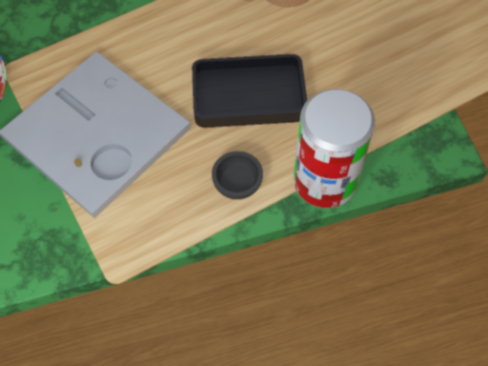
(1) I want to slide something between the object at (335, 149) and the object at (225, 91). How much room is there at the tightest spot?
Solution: ~4.4 centimeters
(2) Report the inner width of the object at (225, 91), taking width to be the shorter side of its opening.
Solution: ~7.0 centimeters
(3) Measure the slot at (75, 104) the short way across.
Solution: ~1.1 centimeters
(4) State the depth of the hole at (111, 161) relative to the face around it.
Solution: ~1.1 centimeters
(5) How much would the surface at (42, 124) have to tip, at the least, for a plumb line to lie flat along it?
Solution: ~90°
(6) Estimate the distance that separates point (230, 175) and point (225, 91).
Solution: ~10.6 centimeters
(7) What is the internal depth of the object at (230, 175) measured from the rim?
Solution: ~1.5 centimeters
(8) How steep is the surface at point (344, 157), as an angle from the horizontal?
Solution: ~90°
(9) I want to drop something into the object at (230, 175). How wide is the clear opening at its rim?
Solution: ~4.3 centimeters
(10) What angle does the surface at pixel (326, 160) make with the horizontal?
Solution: ~90°
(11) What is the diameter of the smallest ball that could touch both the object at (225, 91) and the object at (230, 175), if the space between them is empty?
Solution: ~4.3 centimeters
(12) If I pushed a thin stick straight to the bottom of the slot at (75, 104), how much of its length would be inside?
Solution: ~0.6 centimeters
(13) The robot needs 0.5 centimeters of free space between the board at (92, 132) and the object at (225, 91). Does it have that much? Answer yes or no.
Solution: Yes
